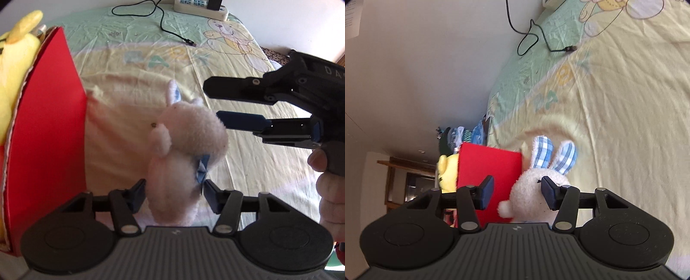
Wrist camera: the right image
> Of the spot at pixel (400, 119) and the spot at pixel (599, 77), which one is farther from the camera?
spot at pixel (400, 119)
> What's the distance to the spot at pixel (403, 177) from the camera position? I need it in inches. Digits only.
139.2
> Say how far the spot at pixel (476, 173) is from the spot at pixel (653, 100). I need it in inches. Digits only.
11.2
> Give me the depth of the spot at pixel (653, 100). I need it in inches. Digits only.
4.3
